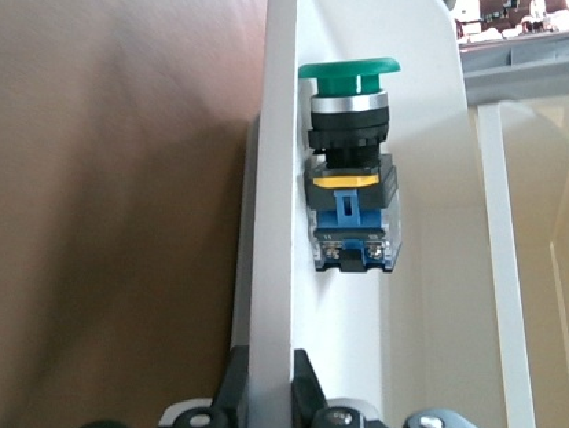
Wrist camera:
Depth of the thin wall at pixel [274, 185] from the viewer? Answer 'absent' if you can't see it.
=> 15.6 cm
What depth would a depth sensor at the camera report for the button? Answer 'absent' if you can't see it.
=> 21.9 cm
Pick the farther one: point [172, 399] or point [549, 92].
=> Point [549, 92]
